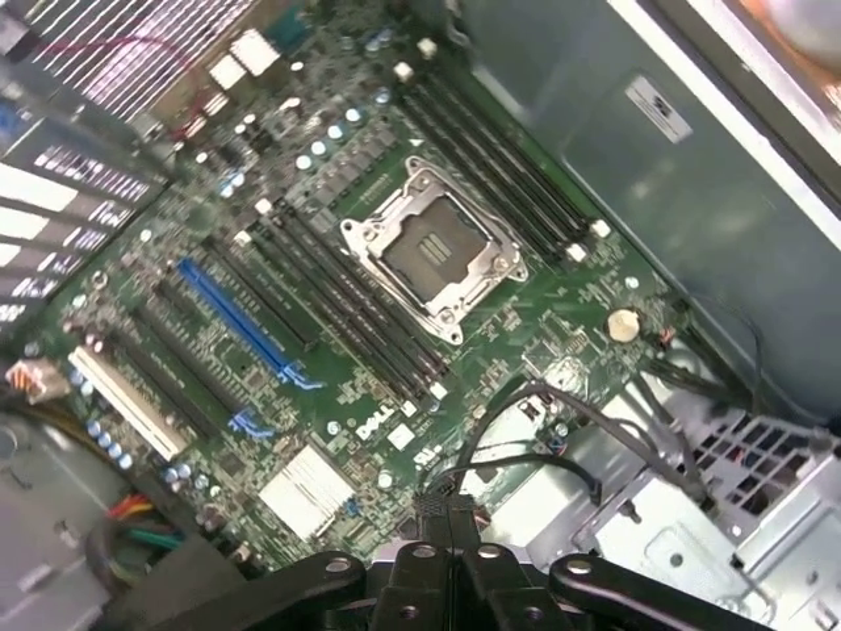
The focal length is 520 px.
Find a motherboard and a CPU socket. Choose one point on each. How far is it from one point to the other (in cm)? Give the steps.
Motherboard: at (363, 257), depth: about 31.7 cm
CPU socket: at (436, 249), depth: about 31.8 cm
Difference in the image plane: about 4.5 cm
Depth difference = 31.8 - 31.7 = 0.1 cm
Distance = sqrt(difference in the image plane^2 + depth difference^2) = sqrt(4.5^2 + 0.1^2) = 4.5 cm
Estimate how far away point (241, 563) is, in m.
0.312
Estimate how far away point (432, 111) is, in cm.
31.6
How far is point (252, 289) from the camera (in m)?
0.308
